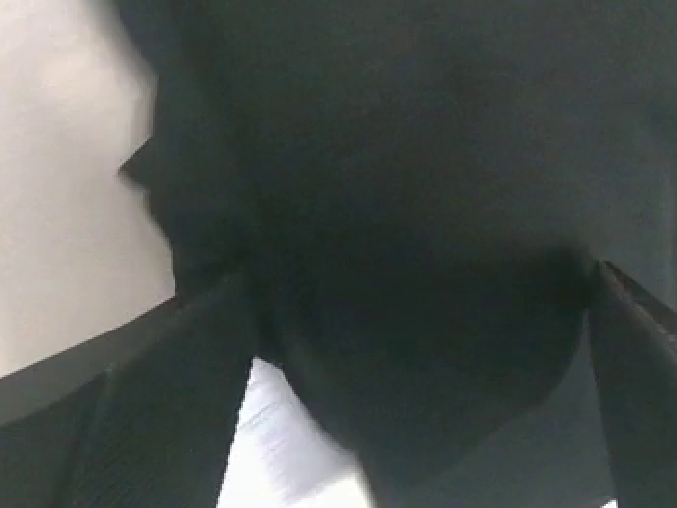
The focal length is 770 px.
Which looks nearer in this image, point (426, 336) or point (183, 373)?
point (183, 373)

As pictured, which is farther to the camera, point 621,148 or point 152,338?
point 621,148

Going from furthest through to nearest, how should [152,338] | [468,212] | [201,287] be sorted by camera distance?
[468,212]
[201,287]
[152,338]

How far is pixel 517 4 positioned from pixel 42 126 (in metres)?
0.090

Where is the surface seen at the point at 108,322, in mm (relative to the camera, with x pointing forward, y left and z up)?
(147, 41, -12)

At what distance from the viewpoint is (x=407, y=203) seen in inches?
5.95

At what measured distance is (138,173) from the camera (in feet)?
0.467

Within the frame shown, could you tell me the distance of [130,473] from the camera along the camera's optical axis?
9.9 cm

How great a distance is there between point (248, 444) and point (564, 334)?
7.2cm

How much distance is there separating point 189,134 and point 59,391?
0.061m

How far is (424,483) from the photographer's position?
0.572 feet

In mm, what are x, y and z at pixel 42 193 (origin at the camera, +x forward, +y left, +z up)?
(137, 49, 11)

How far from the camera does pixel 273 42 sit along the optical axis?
0.444 ft

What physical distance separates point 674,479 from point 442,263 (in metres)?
0.074

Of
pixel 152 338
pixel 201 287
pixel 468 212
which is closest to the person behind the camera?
pixel 152 338

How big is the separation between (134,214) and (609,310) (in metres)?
0.085

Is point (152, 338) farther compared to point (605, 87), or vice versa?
point (605, 87)

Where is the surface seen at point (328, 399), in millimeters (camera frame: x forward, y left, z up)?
(161, 2, -29)

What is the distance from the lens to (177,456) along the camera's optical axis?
114mm

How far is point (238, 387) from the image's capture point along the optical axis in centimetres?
14.3

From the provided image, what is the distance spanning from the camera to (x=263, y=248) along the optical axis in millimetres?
148

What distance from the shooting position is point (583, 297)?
170 millimetres

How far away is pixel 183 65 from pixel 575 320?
0.327 feet
